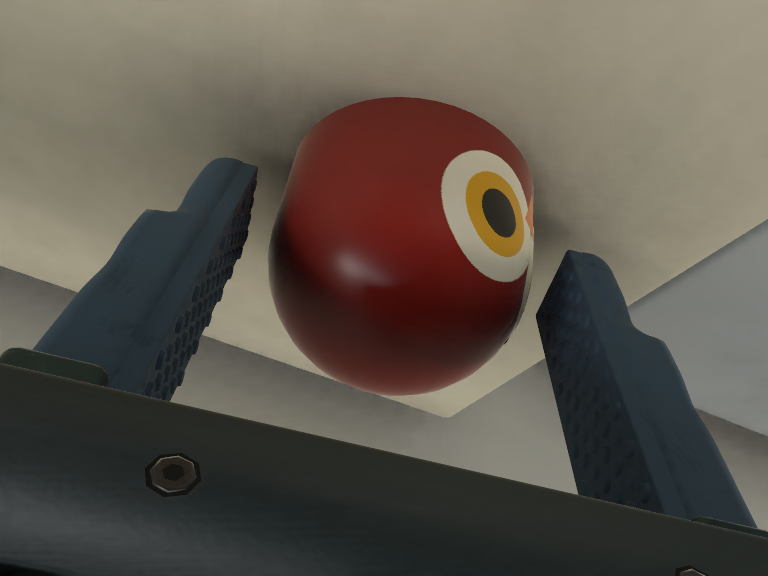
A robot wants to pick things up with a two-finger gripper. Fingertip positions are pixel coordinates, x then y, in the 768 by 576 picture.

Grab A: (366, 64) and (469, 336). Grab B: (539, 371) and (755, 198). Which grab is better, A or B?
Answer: A

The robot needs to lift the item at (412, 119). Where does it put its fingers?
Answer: [[214, 151], [576, 299]]

